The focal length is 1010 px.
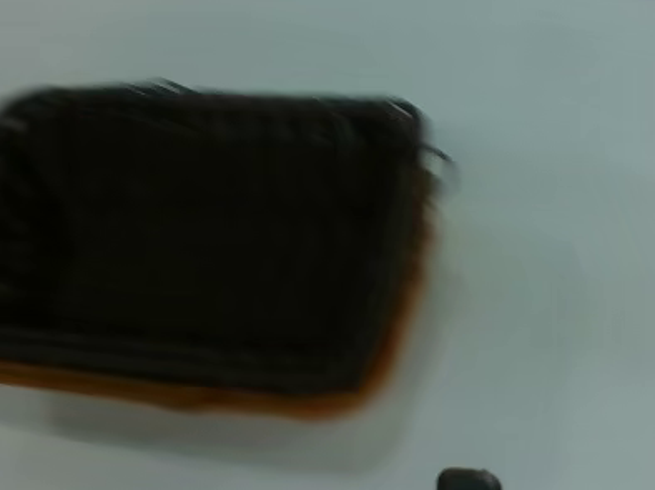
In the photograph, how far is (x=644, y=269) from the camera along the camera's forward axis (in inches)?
26.87

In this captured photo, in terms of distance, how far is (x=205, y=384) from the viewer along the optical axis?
1.889 feet

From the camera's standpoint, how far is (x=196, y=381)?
1.893 feet

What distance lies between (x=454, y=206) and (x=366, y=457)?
0.20 meters

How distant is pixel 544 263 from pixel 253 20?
33.7 centimetres

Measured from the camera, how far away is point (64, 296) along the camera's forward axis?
2.363 feet

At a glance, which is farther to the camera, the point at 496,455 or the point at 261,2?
the point at 261,2

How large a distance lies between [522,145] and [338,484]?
0.29m

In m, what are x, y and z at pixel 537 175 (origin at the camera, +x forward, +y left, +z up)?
(0.734, -0.153, 0.051)

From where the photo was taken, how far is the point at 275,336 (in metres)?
0.68

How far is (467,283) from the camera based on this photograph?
695 millimetres

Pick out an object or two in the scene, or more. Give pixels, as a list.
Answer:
- black basket (162,231)

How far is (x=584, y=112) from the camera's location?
758 mm

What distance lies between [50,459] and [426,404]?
24.9 centimetres

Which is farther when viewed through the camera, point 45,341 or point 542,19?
point 542,19

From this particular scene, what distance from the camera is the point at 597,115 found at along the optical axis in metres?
0.76

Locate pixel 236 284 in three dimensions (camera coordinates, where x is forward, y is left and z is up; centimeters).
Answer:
(70.7, 6.3, -2.8)
